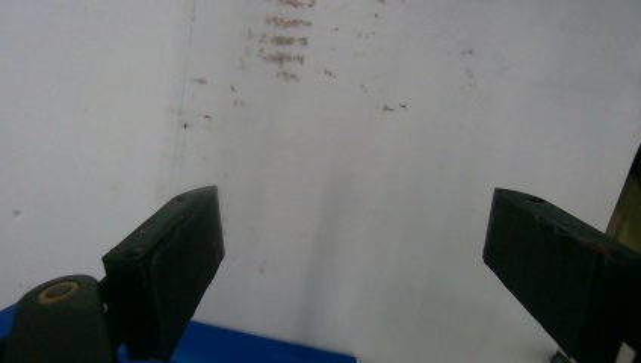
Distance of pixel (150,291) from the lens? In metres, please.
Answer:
0.063 metres, roughly.
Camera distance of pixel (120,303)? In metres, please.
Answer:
It's roughly 0.063 metres from the lens.
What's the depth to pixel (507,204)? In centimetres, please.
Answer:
Looks like 8.5 centimetres.
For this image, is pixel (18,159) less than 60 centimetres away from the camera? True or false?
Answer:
True
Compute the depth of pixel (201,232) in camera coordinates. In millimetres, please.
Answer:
Looks like 84 millimetres.
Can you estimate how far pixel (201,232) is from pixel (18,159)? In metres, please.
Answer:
Approximately 0.246 metres.
